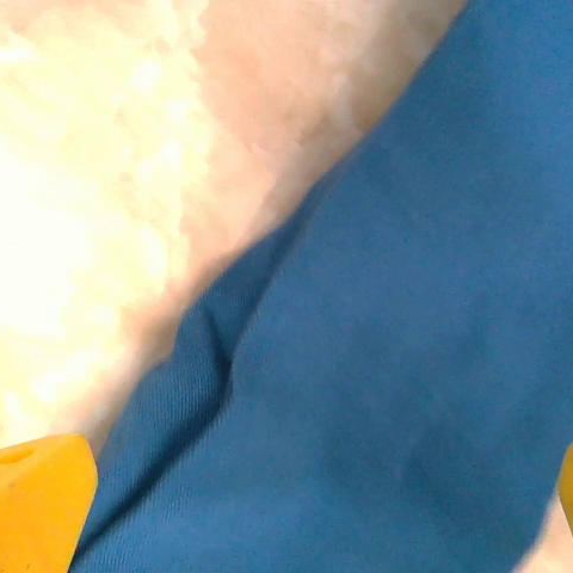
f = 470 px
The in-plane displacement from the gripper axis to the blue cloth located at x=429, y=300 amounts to 5.2 cm right and 3.9 cm down.
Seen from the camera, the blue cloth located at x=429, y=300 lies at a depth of 24.3 cm.
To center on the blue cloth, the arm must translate right.
